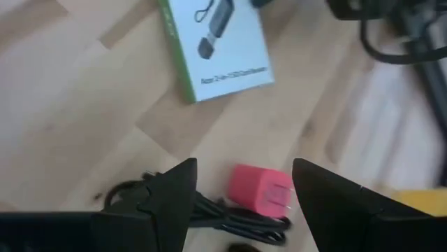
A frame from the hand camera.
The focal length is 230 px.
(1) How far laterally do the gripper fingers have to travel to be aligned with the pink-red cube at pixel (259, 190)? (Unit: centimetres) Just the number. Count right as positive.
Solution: 1.5
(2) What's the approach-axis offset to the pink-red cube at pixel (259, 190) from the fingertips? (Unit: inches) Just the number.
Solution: 1.6
